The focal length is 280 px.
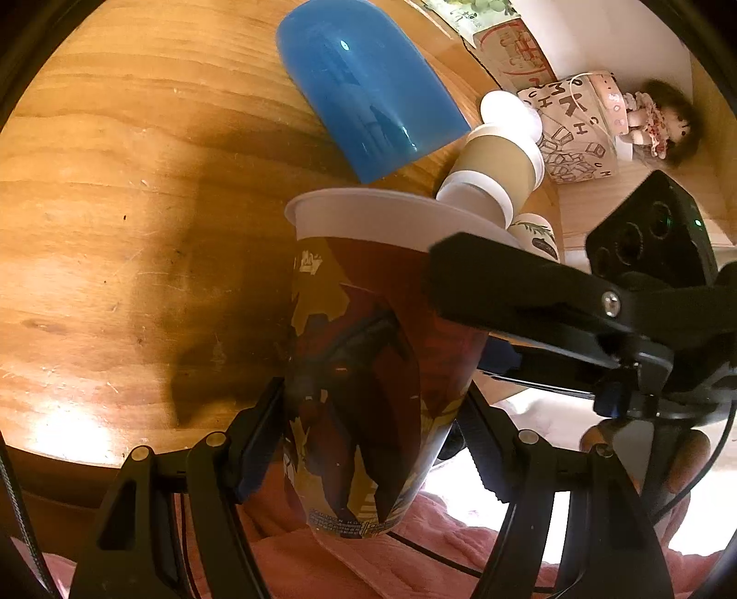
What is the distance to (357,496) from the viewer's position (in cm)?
7.8

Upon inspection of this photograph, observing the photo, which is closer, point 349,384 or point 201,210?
point 349,384

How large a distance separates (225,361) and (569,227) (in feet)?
2.091

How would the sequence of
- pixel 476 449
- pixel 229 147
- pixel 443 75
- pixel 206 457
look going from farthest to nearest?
pixel 443 75
pixel 229 147
pixel 476 449
pixel 206 457

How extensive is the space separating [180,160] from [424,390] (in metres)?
0.129

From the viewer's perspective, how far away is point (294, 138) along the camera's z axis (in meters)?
0.123

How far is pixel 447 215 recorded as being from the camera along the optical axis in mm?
63

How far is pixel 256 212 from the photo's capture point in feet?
0.374

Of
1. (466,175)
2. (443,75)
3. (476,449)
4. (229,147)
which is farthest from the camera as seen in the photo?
(443,75)

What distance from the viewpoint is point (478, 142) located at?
16.8 cm

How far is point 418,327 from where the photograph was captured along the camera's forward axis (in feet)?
0.228

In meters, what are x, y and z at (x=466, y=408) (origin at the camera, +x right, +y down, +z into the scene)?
(0.035, 0.036, 0.092)

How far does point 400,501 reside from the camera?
0.275 feet

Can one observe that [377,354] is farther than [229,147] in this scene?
No

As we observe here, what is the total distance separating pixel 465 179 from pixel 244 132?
0.129 meters

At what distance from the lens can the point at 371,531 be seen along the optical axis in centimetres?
8.2

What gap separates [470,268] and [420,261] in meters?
0.013

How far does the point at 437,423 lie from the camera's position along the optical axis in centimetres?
8.1

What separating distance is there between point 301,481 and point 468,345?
73 millimetres

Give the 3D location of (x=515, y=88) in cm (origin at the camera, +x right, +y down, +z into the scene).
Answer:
(28.0, -42.3, 36.6)

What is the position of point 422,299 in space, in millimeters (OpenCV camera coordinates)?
(13, -2, 68)

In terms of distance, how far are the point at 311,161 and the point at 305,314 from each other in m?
0.094

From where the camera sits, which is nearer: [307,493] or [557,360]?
[307,493]
